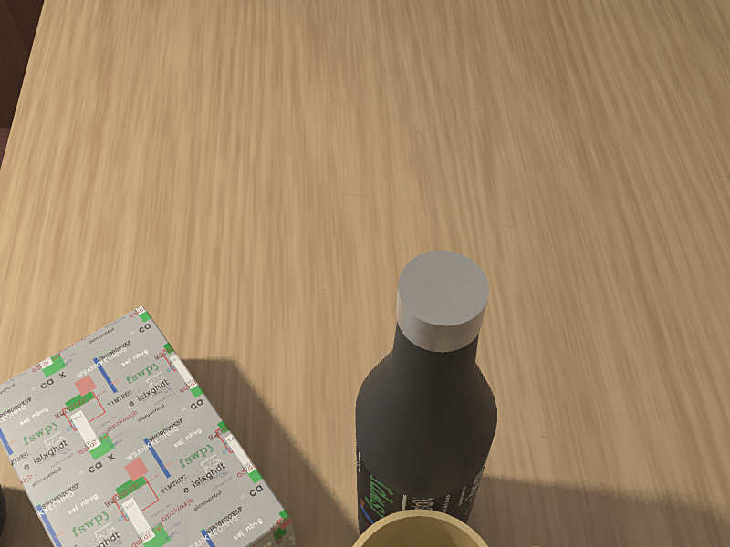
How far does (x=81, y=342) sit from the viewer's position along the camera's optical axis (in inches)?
17.69

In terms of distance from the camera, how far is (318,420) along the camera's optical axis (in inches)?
19.36

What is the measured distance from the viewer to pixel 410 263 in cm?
27.4

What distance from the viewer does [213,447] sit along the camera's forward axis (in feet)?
1.358

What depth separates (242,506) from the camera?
39.6cm

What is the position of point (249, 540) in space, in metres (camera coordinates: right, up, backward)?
(-0.055, -0.127, -0.387)

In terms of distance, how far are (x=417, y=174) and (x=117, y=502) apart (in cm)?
32.1

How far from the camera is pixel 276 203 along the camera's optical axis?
0.589 meters

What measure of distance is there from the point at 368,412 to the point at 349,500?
15.2cm

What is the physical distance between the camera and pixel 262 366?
0.513 metres

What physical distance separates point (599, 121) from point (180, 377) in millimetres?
387

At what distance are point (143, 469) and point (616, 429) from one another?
273 millimetres

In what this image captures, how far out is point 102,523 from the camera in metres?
0.392

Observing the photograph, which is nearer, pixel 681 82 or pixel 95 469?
pixel 95 469

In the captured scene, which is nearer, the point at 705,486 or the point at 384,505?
the point at 384,505

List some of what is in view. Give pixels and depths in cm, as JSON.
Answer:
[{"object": "bottle", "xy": [427, 397], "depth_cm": 30.1}]

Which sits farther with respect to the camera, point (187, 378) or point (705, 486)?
point (705, 486)

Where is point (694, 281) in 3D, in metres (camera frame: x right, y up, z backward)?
(0.222, -0.005, -0.550)
